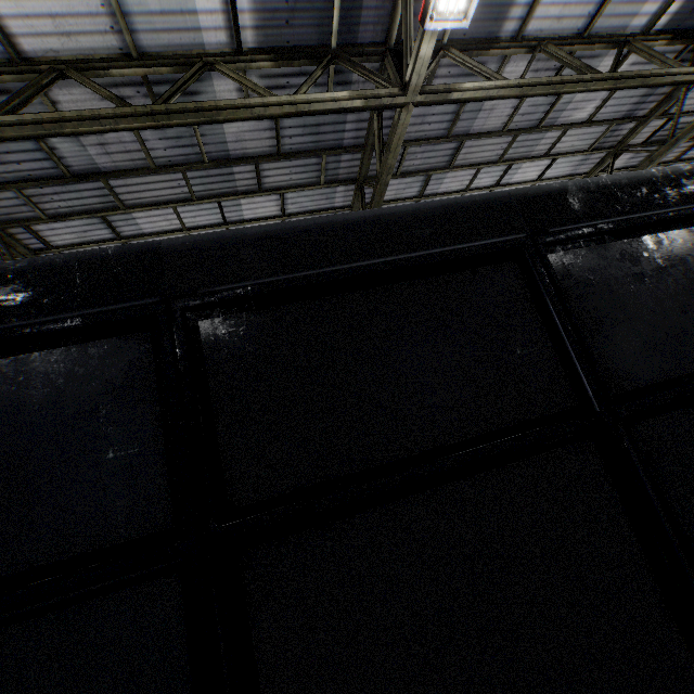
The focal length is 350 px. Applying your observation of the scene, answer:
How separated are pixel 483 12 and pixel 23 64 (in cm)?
671

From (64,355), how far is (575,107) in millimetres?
10753

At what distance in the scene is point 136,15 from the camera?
4469 mm

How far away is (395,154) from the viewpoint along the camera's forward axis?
20.7ft

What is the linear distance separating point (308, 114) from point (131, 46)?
8.10 ft

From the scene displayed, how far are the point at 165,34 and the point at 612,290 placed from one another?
624 centimetres

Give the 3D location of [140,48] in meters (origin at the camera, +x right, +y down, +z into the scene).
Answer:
(-2.86, -4.14, 4.80)

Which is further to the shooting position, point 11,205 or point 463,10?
point 11,205

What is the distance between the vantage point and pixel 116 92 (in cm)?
524

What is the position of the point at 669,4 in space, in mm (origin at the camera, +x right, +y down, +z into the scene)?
(5742, -6089, 6176)

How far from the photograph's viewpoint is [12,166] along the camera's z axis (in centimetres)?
587

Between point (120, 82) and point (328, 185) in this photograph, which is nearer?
point (120, 82)

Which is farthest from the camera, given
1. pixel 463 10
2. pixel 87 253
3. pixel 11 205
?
pixel 11 205

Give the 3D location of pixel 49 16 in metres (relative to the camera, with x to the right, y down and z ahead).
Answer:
(-3.66, -4.06, 4.27)

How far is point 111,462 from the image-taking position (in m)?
1.45

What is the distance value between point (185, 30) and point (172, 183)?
2852mm

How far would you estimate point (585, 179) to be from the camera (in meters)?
2.23

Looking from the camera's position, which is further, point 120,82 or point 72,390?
point 120,82

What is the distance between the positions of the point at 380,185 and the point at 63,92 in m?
5.20

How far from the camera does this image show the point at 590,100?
793cm

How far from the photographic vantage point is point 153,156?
639cm

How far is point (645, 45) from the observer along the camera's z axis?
649 centimetres

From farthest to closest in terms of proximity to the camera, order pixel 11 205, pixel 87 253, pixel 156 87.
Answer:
pixel 11 205 → pixel 156 87 → pixel 87 253
